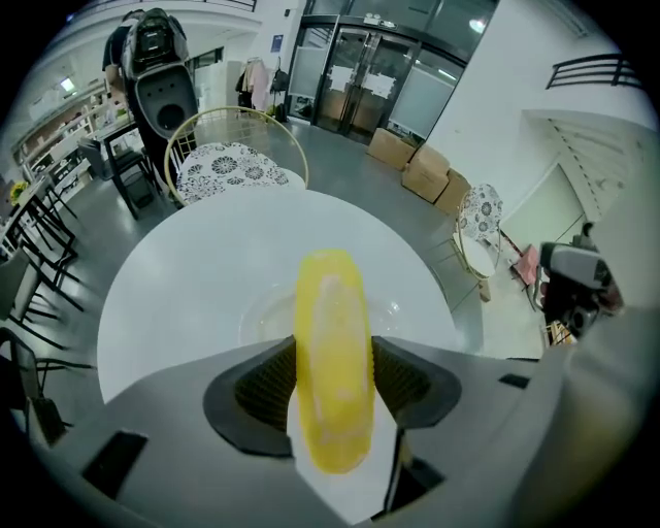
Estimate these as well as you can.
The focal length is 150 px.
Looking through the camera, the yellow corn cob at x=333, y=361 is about 8.4cm away.
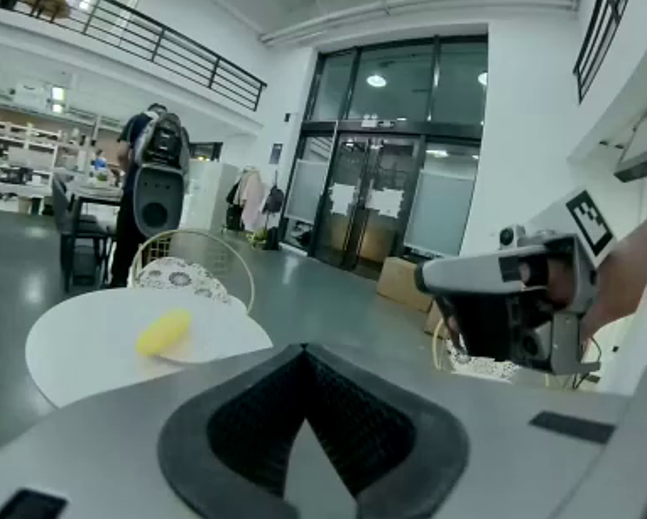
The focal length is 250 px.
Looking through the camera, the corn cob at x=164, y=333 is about 42.1cm away.
